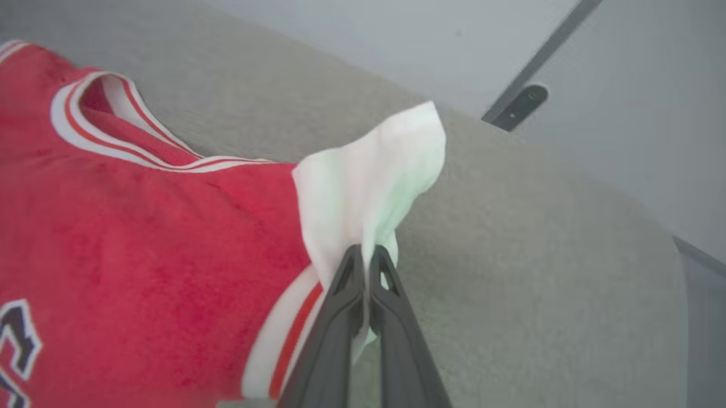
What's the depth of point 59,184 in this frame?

around 14.2 cm

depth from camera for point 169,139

around 20.1 cm

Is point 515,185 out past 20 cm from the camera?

yes

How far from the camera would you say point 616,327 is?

around 23.8 cm

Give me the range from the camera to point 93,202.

around 14.4 cm

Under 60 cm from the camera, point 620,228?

yes

